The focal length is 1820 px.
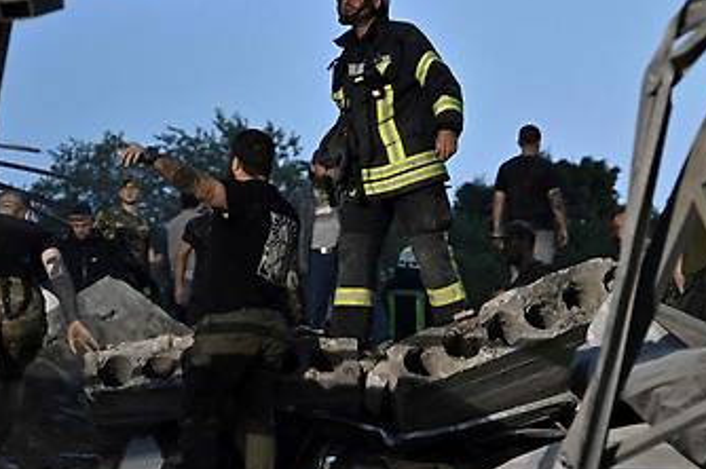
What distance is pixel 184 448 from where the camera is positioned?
8808mm

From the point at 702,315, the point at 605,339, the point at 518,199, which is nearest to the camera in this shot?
the point at 605,339

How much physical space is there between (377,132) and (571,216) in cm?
1033

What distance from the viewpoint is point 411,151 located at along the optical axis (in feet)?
29.9

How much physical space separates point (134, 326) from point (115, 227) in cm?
276

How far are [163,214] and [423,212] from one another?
37.0 m

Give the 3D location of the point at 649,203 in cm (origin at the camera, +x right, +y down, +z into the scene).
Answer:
(71, -7, 439)

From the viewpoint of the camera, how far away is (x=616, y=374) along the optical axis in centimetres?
457

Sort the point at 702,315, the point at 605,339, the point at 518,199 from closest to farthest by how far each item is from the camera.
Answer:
1. the point at 605,339
2. the point at 702,315
3. the point at 518,199

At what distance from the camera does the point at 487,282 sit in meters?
18.9

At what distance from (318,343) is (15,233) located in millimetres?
1697

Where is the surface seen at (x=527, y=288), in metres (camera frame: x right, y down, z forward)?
(0.90, 0.28, 9.41)

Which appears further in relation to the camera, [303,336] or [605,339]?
[303,336]

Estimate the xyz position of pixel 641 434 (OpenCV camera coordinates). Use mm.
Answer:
(743, 515, 4706)

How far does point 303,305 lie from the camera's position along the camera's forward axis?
1180 cm

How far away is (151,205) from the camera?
47373 millimetres

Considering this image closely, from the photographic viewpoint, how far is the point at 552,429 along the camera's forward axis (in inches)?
347

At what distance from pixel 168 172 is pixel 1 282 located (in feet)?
4.34

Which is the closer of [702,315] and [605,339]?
[605,339]

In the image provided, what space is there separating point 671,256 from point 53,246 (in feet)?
17.8

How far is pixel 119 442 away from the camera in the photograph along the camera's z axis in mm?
9783

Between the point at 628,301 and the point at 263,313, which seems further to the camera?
the point at 263,313

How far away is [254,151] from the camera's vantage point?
8814mm
